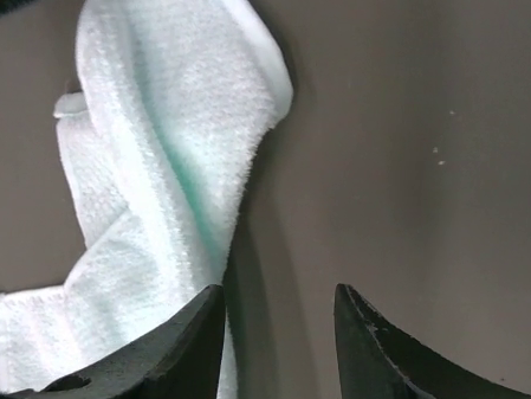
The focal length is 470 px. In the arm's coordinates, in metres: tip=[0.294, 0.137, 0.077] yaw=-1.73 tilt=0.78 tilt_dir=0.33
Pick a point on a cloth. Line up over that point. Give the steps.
Cloth: at (185, 76)
Spot straight below the gripper: (341, 250)
Gap right in the image: about -0.065 m
Gap up in the image: about 0.075 m
Image right, in the arm's axes = (cos(yaw), sin(yaw)) = (cos(-1.73), sin(-1.73)) = (-0.159, -0.987)
Image up, in the arm's axes = (-sin(yaw), cos(yaw)) = (0.987, -0.159)
Move = gap right * image right + gap up * image up = -0.065 * (-0.159, -0.987) + 0.075 * (0.987, -0.159) = (0.084, 0.052) m
Goal = tip + move = (0.294, 0.137) + (0.084, 0.052) = (0.378, 0.189) m
Distance to move = sqrt(0.084^2 + 0.052^2) = 0.099 m
Lined up already (within 0.02 m)? 0.099 >= 0.02, so no
